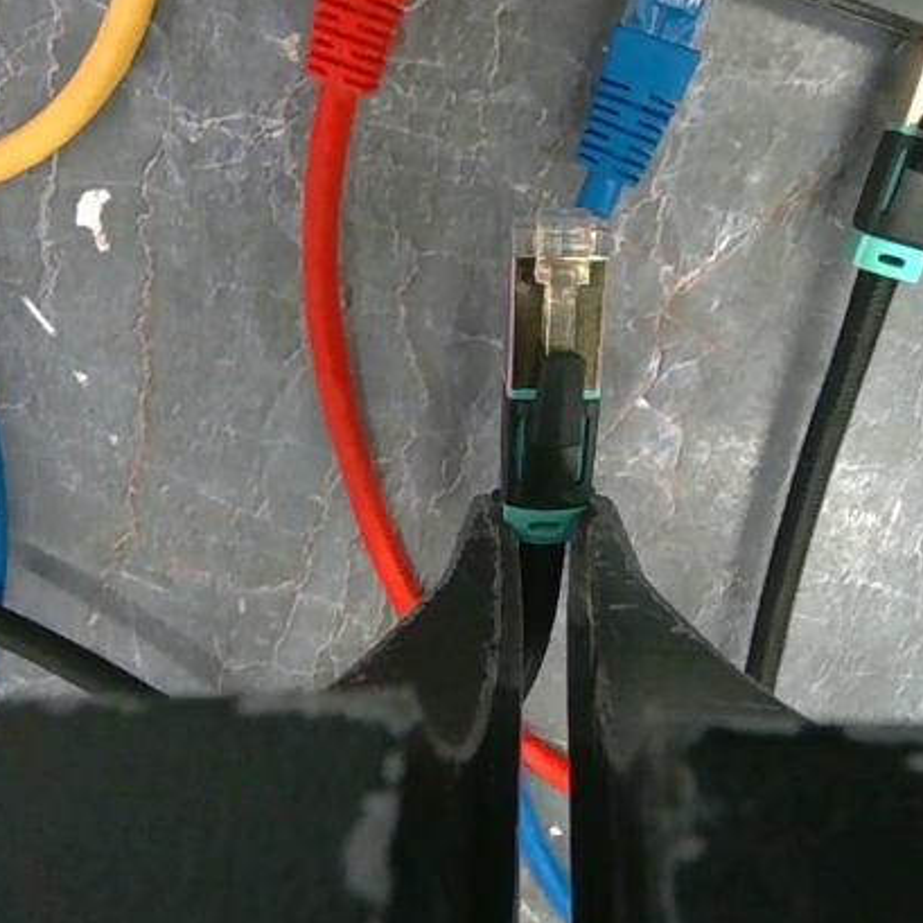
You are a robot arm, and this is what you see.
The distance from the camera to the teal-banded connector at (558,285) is 12 cm.
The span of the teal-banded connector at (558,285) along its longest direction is 4 cm.
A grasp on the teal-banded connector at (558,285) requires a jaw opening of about 1 cm.
